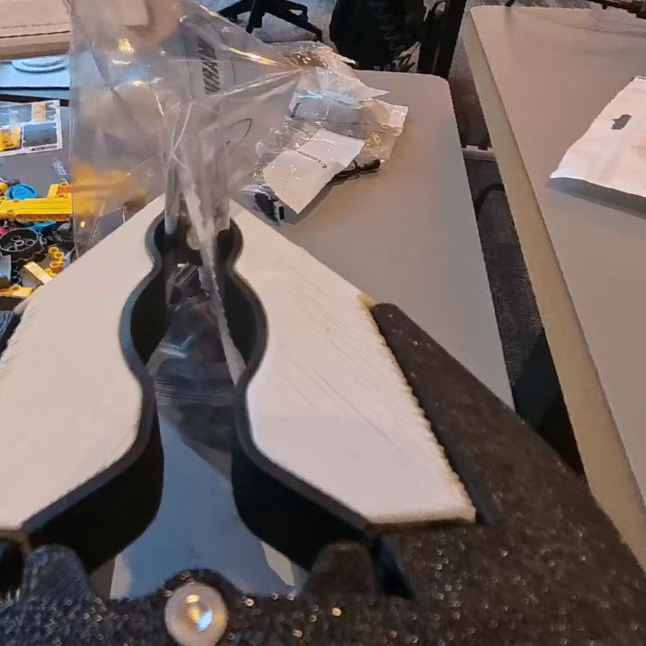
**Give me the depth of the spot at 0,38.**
51.4cm

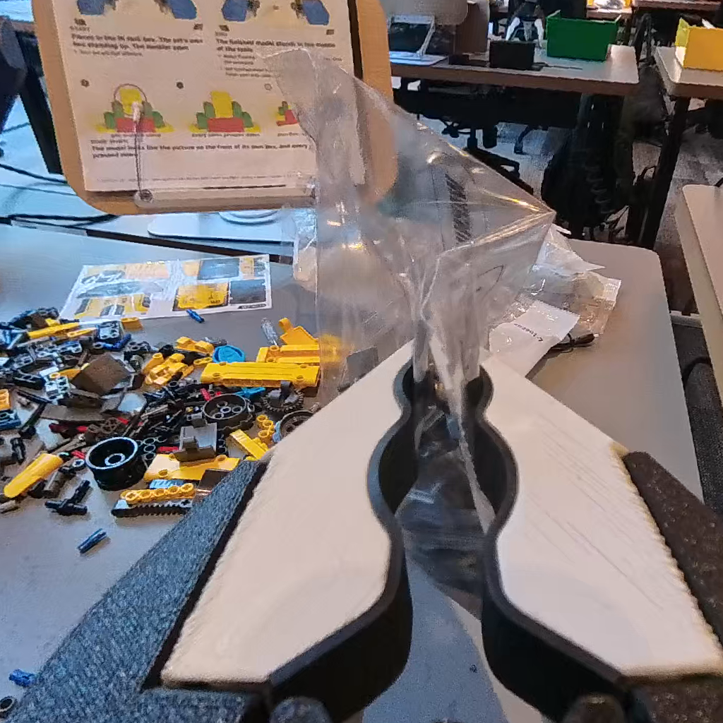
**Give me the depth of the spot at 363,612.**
6.8cm

